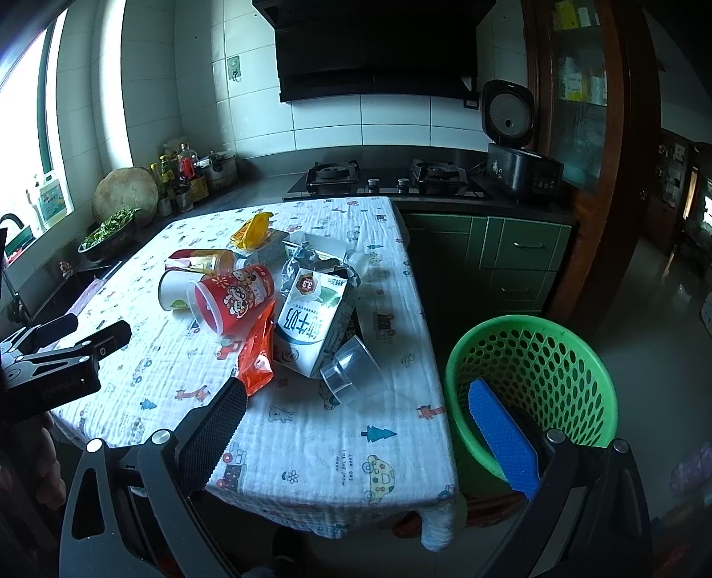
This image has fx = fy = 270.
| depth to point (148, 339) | 354 millimeters |
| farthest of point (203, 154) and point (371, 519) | Point (203, 154) |
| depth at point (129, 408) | 252 millimeters |
